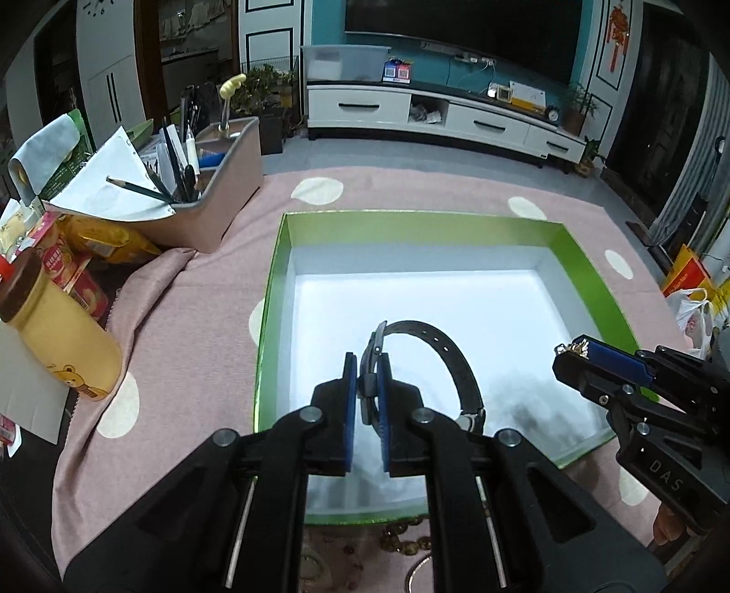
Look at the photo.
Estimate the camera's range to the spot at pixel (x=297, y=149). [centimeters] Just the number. 148.2
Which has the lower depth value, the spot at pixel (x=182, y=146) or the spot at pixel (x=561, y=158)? spot at pixel (x=182, y=146)
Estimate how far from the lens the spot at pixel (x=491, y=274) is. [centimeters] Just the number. 28.1
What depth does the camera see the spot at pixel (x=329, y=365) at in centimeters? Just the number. 20.9
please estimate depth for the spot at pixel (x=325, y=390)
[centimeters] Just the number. 9.8
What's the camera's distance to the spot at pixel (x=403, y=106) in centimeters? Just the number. 140.2
